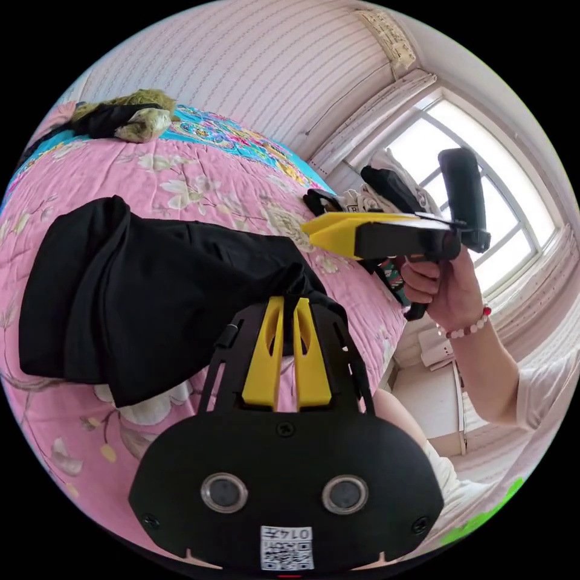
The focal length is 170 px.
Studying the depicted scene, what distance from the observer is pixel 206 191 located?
33.0 cm

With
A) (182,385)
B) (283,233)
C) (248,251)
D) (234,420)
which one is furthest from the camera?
(283,233)

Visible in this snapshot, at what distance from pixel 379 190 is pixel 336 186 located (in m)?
1.80

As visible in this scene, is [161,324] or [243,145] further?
[243,145]

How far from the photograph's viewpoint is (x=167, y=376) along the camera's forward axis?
0.12 meters

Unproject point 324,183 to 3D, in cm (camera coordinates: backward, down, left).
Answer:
(-134.2, -101.3, -28.0)

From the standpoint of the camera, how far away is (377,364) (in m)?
0.39

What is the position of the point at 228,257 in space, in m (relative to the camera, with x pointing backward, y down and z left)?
(-0.236, -0.056, 0.095)

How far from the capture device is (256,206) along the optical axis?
16.96 inches

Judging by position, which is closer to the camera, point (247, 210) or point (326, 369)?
point (326, 369)

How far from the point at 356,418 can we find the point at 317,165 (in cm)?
259.5

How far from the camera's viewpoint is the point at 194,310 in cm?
16.7

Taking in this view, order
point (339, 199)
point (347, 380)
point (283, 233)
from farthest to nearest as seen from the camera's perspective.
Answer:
point (339, 199) > point (283, 233) > point (347, 380)

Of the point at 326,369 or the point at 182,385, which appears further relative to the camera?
the point at 182,385

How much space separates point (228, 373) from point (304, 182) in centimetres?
120.4

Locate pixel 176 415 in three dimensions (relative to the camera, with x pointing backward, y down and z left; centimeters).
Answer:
(-11.3, 11.2, 11.0)

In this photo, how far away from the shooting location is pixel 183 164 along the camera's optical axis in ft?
1.03

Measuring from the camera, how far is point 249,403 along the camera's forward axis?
60 millimetres

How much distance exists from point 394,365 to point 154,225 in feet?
8.04

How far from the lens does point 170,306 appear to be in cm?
15.0

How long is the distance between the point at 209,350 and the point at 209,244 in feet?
0.51

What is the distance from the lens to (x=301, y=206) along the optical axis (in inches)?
24.20

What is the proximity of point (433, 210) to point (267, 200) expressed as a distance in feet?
2.02
